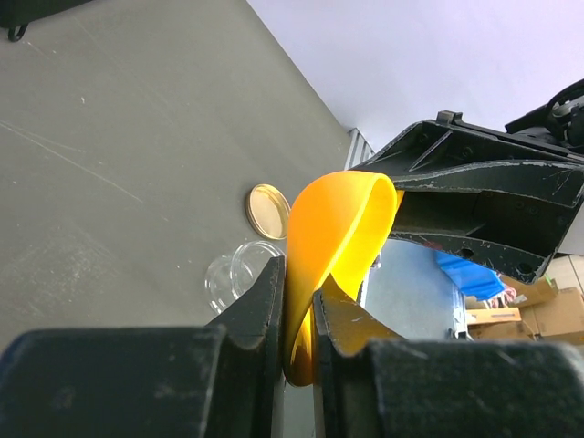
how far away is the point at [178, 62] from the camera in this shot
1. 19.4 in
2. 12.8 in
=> 1. 19.4 in
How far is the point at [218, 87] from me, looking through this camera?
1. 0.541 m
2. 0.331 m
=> 1. 0.541 m
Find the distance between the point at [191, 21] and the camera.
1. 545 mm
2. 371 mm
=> 1. 545 mm
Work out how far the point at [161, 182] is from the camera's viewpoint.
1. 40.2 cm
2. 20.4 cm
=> 1. 40.2 cm
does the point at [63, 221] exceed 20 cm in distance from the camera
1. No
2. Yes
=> 2. Yes
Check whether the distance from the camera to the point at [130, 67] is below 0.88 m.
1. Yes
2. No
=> 1. Yes
